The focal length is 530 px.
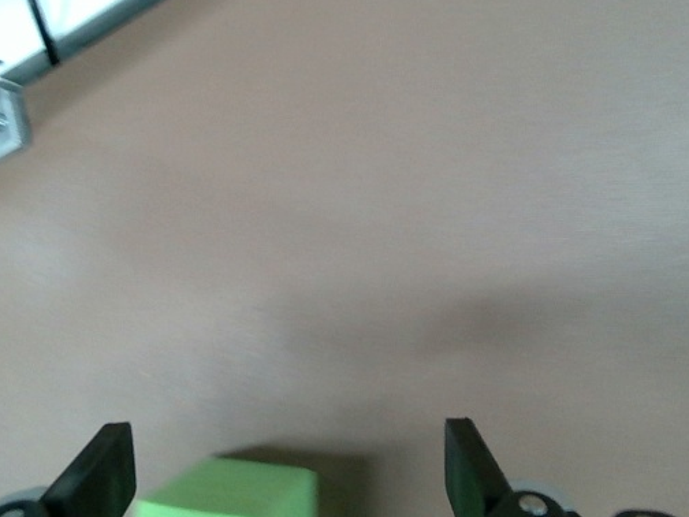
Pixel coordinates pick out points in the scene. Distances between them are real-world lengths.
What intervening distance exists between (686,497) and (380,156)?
194 mm

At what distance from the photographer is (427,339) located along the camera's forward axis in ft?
0.830

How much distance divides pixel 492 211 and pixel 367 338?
0.279 feet

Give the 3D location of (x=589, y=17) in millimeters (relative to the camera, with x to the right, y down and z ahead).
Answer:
(109, -108, 233)

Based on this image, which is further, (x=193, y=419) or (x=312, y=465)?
(x=193, y=419)

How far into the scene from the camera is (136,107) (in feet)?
0.995

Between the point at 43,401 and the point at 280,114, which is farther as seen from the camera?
the point at 43,401

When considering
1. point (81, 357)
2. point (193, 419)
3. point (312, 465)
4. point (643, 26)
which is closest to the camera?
point (643, 26)

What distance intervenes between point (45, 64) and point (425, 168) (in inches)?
9.87

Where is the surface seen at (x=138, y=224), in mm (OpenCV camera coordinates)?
(-119, -19, 301)

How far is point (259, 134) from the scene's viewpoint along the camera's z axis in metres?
0.280

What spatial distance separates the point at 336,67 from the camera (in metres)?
0.267

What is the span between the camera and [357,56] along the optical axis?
26.4 cm

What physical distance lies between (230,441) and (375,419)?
81mm

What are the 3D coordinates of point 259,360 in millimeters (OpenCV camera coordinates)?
(-45, 53, 278)

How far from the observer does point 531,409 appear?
0.786 ft

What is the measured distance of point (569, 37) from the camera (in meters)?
0.236

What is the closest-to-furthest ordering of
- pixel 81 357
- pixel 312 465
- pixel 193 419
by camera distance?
pixel 312 465 → pixel 193 419 → pixel 81 357

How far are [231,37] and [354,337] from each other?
0.577ft

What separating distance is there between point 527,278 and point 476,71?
9.9 centimetres

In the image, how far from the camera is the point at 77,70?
12.41 inches

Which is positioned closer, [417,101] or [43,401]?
[417,101]

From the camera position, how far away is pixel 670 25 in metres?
0.224
